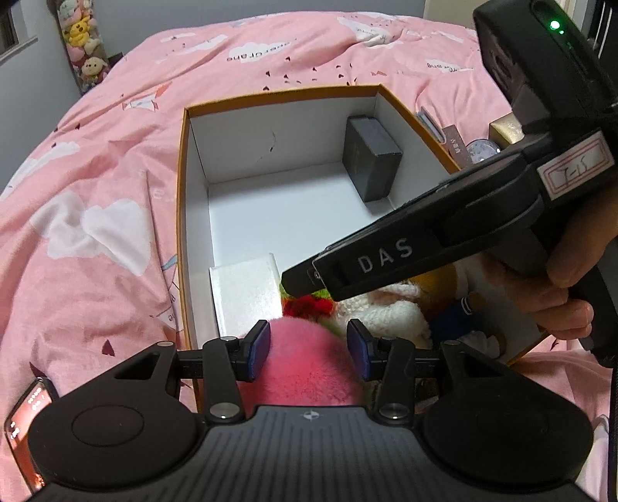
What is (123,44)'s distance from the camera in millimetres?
1269

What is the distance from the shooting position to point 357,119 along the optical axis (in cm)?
30.2

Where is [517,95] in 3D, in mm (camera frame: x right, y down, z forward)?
(96, -75, 91)

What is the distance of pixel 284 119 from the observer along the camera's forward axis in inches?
11.40

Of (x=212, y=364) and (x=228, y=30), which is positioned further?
(x=228, y=30)

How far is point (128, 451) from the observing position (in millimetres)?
39

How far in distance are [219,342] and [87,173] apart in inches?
14.06

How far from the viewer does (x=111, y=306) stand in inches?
6.95

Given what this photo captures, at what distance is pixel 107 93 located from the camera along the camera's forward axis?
0.459 metres

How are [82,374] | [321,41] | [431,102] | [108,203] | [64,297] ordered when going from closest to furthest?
1. [82,374]
2. [64,297]
3. [108,203]
4. [431,102]
5. [321,41]

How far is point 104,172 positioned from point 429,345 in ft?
1.418

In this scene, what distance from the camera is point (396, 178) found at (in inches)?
12.15

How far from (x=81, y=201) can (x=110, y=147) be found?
0.456ft

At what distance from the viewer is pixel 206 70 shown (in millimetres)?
508

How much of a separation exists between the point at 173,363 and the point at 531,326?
0.214 meters

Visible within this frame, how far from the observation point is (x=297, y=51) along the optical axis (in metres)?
0.506

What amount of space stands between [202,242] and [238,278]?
0.144 feet

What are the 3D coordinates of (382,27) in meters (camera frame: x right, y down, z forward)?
(0.245, -0.780, 0.720)

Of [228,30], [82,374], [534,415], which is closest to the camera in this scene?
[534,415]

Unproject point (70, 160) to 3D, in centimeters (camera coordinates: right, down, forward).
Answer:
(-33.8, -13.8, 28.3)

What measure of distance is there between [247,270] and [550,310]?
0.227 meters

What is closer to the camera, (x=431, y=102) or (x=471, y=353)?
(x=471, y=353)

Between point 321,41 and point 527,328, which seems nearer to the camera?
point 527,328
